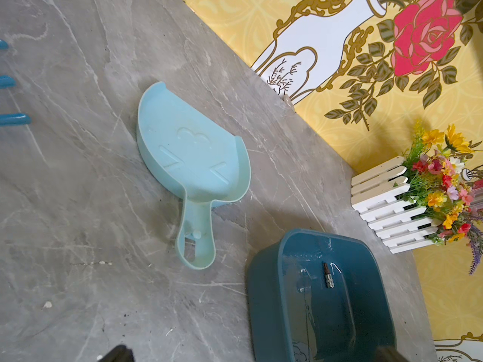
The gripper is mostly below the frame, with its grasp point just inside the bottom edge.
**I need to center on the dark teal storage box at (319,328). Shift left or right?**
Right!

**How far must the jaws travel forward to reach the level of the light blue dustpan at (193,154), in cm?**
I'd say 24.1 cm.

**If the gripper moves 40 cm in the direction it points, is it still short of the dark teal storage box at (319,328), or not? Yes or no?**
No.

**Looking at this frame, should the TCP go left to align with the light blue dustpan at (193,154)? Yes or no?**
Yes.

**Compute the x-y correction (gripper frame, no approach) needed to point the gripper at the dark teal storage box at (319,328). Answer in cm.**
Shift 10.1 cm right and 21.0 cm down.

